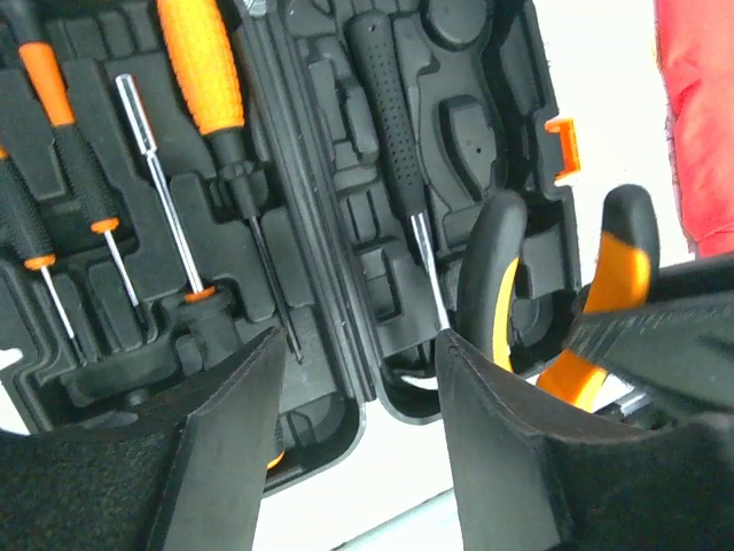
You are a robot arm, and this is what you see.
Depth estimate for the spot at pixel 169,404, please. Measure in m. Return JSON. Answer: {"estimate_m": 0.084}
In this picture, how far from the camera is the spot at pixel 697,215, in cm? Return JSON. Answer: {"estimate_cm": 32.6}
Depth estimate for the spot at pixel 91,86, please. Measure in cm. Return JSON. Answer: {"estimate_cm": 18.7}
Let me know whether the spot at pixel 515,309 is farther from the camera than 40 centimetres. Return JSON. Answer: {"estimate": false}
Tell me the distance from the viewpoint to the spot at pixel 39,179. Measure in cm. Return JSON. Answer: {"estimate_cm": 18.5}
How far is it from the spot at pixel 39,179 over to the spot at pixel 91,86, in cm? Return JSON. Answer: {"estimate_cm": 4.5}
